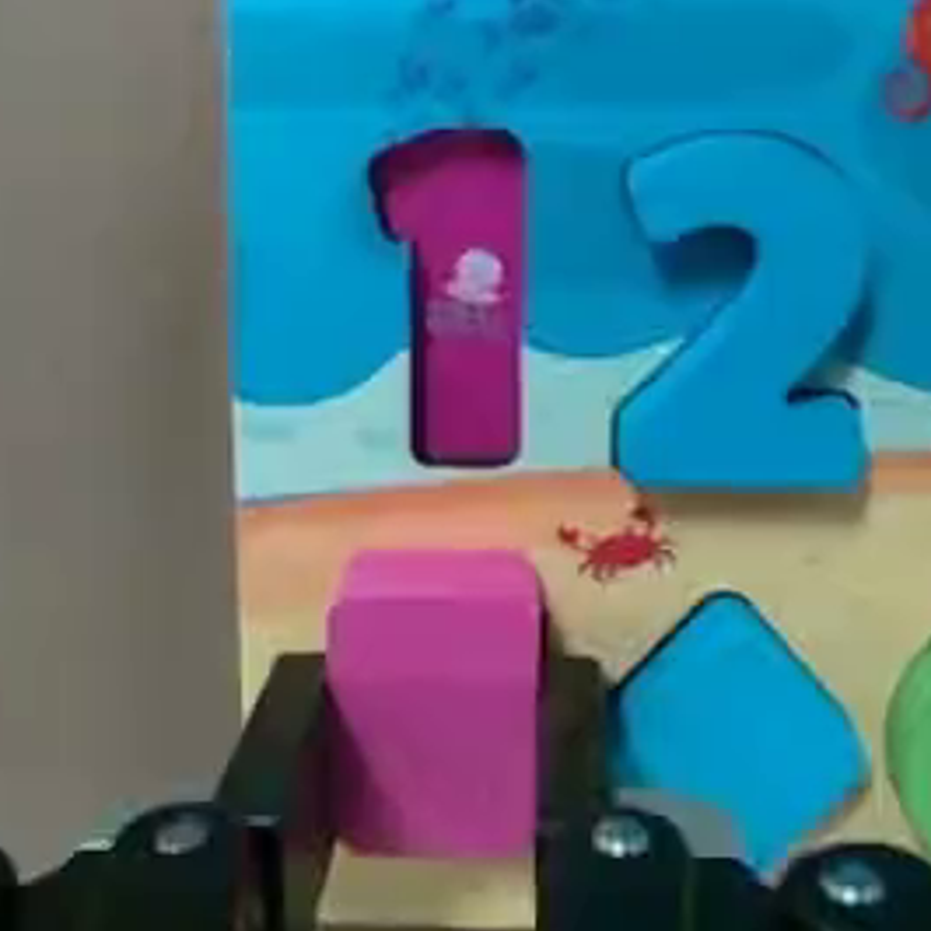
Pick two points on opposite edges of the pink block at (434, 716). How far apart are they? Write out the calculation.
Real span ≈ 3.4 cm
Edge pixels: (434, 551), (434, 859)
Span in pixels = 859 − 551 = 308 px
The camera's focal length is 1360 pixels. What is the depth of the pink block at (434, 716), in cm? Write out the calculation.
Depth = focal length × real span ÷ span in pixels = 1360 × 3.4 ÷ 308 = 15.0 cm
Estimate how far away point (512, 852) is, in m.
0.149
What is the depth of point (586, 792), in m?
0.118
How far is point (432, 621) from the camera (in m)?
0.146
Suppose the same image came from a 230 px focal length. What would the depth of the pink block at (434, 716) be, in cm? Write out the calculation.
Depth = focal length × real span ÷ span in pixels = 230 × 3.4 ÷ 308 = 2.5 cm
